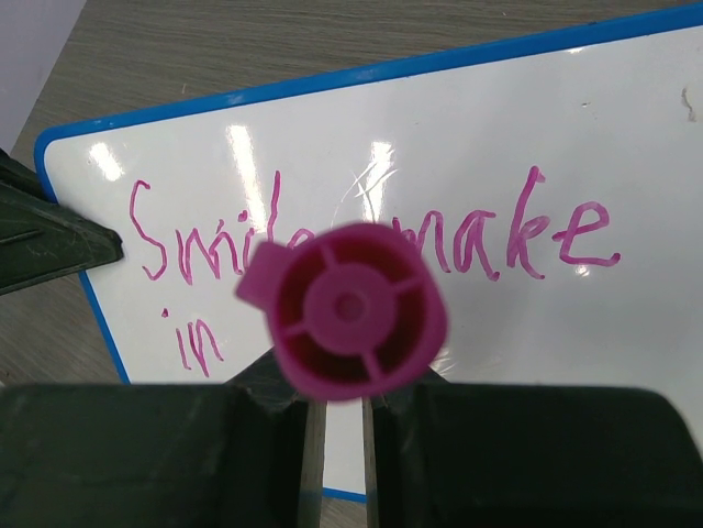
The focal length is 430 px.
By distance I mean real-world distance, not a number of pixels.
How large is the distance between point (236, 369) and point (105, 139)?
0.126 metres

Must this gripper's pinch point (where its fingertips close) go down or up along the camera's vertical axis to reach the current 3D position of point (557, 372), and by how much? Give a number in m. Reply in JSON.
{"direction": "down", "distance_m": 0.023}

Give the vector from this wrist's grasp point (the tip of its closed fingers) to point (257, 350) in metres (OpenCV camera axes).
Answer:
(-0.044, 0.025, 0.063)

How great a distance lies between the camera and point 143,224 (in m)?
0.206

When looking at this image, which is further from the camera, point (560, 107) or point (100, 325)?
point (100, 325)

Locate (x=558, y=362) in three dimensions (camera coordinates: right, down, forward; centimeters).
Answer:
(7.7, 3.7, 16.1)

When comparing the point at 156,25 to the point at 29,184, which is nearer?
the point at 29,184

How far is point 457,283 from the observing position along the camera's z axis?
0.164 meters

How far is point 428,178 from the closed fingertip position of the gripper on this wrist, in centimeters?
5.7

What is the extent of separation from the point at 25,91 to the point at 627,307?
2.222 feet

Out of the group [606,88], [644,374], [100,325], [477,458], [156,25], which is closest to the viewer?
[477,458]

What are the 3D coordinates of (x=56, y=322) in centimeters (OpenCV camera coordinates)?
(-28.3, 5.7, 40.6)

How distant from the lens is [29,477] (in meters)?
0.030

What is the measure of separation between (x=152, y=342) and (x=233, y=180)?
0.375 feet

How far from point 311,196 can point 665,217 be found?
0.121m

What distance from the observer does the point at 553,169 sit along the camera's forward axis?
139 mm

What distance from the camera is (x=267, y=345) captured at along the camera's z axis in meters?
0.209

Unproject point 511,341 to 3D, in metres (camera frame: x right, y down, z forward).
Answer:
(0.061, 0.030, 0.165)

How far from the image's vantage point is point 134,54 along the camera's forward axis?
18.07 inches

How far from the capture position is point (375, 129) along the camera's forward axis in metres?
0.152

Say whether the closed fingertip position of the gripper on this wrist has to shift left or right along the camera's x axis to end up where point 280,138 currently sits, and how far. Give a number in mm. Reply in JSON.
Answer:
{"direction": "left", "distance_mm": 25}

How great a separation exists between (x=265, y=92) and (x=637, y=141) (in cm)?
12.6

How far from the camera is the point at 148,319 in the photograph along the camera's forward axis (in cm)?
23.1

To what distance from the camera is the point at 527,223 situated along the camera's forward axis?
14.8 cm

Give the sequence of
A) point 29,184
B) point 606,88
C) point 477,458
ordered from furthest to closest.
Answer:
point 29,184, point 606,88, point 477,458

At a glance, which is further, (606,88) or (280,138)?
(280,138)

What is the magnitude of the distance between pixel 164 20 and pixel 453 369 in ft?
1.553
